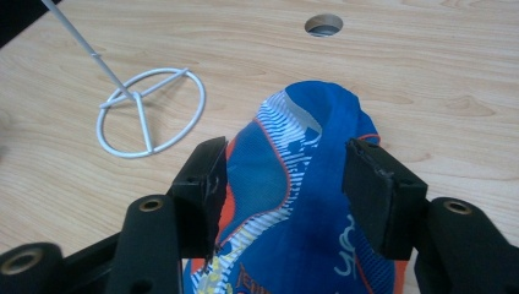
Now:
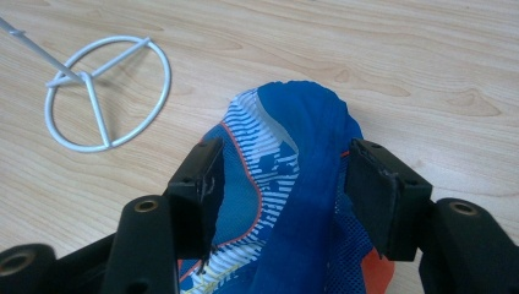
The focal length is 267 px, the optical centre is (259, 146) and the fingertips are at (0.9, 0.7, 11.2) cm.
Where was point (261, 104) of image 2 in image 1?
[289, 98]
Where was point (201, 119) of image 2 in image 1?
[231, 128]
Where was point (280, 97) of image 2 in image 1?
[306, 91]
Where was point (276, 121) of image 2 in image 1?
[303, 110]
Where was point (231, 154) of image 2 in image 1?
[263, 143]
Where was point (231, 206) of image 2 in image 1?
[263, 187]
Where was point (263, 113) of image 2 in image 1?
[291, 105]
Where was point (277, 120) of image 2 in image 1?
[304, 108]
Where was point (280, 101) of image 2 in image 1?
[307, 94]
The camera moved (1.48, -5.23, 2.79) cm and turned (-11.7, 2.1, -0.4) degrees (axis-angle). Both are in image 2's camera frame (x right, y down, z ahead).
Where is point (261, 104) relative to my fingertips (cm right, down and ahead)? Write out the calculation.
Match in image 1: (289, 98)
Lens distortion: small
With the camera's turn undone = (289, 98) rotated by (11.7, -2.1, 0.4) degrees = (281, 39)
Shift in y = 39 − 104 = -65 px
Pixels from centre = 39 − 146 = -107 px
Depth = (focal length × move down − pixels from centre × move ahead) / shift = (267 × (-5.23) − (-107) × 2.79) / (-65) = (-1396.41 − (-298.53)) / (-65) = -1097.88 / (-65) = 16.9 cm
Right of the camera = (x − centre x) × depth / focal length = (261 − 259) × 16.9 / 267 = 0.1 cm
Down from the camera = (y − centre y) × depth / focal length = (104 − 146) × 16.9 / 267 = -2.7 cm
Offset = (right, down, depth) − fingertips = (0.1, -2.7, 16.9) − (0.9, 0.7, 11.2) = (-0.8, -3.4, 5.7) cm
Would closing now pinch that exact spot? no
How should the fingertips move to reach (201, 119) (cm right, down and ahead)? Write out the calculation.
Match in image 1: (231, 128)
Lens distortion: small
With the camera's turn undone = (231, 128) rotated by (11.7, -2.1, 0.4) degrees = (220, 71)
Shift in y = 71 − 119 = -48 px
Pixels from centre = 71 − 146 = -75 px
Depth = (focal length × move down − pixels from centre × move ahead) / shift = (267 × (-5.23) − (-75) × 2.79) / (-48) = (-1396.41 − (-209.25)) / (-48) = -1187.16 / (-48) = 24.7 cm
Right of the camera = (x − centre x) × depth / focal length = (201 − 259) × 24.7 / 267 = -5.4 cm
Down from the camera = (y − centre y) × depth / focal length = (119 − 146) × 24.7 / 267 = -2.5 cm
Offset = (right, down, depth) − fingertips = (-5.4, -2.5, 24.7) − (0.9, 0.7, 11.2) = (-6.3, -3.2, 13.5) cm
Would closing now pinch that exact spot? no
